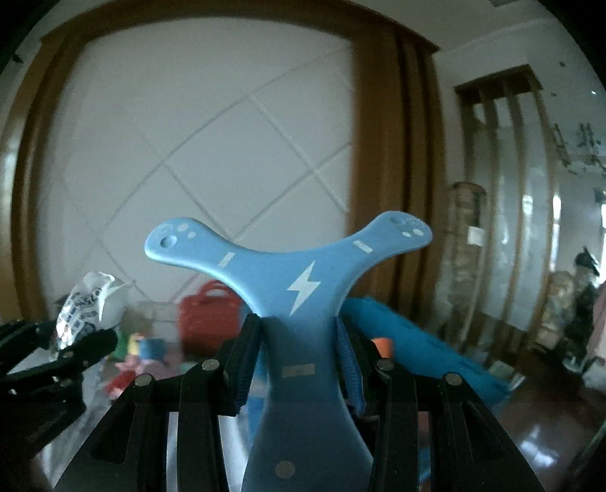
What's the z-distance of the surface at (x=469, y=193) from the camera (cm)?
~96.4cm.
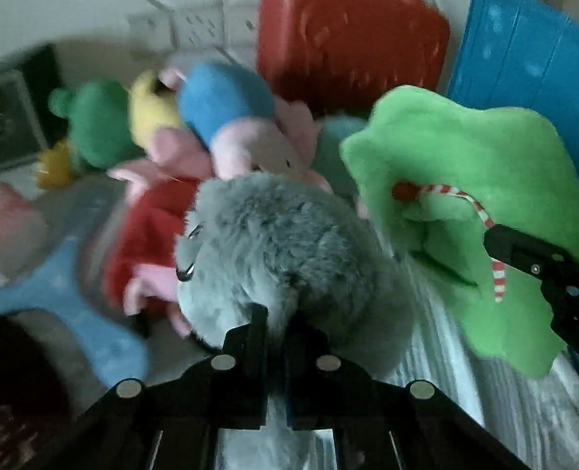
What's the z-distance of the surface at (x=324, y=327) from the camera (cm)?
~10.2cm.
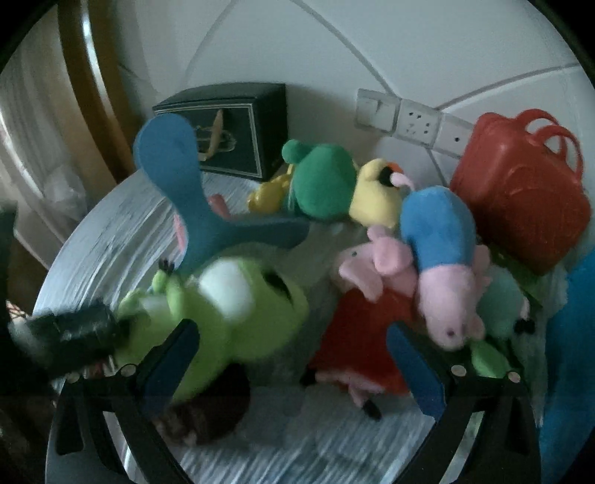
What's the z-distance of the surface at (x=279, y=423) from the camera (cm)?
~20.5cm.
